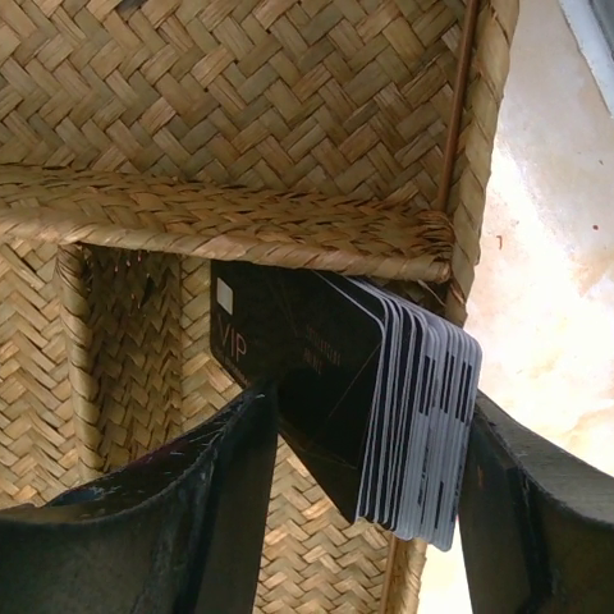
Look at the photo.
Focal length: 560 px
end effector to the woven tray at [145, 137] axial: 0.058 m.
the woven tray sideways distance from gripper: Left 0.062 m.
